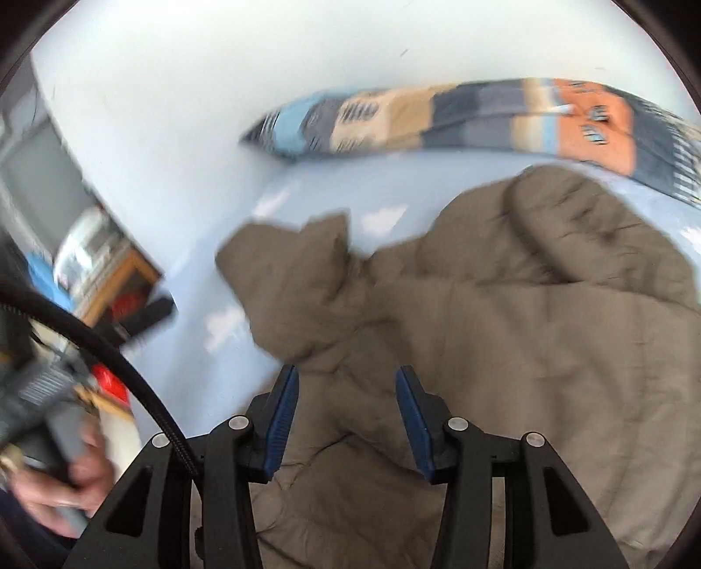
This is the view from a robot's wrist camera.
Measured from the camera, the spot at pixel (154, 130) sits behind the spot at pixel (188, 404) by 226 mm.
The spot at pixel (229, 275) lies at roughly 441 mm from the camera.
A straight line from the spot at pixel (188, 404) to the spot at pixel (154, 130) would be 781 mm long.
